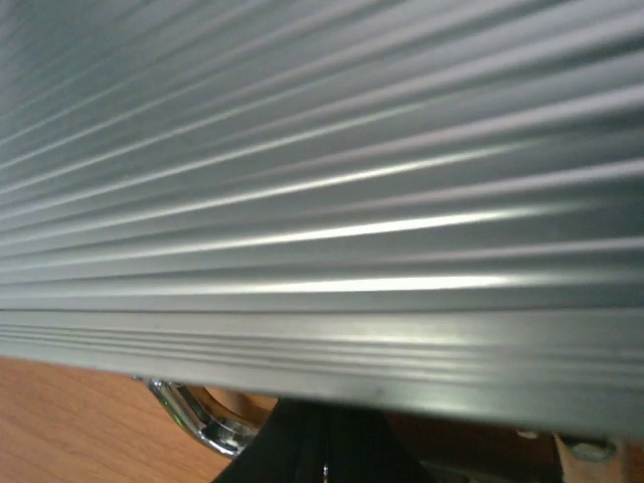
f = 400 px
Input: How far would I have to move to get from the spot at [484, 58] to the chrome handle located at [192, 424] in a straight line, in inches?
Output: Roughly 4.7 inches
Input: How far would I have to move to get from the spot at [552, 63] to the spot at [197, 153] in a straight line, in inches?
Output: Roughly 3.0 inches
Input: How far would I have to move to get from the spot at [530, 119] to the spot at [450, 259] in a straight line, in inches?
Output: Roughly 1.0 inches
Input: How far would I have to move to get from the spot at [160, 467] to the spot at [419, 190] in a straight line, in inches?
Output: Roughly 5.4 inches
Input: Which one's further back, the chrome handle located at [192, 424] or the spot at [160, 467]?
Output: The spot at [160, 467]
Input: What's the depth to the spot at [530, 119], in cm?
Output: Roughly 6.1 centimetres
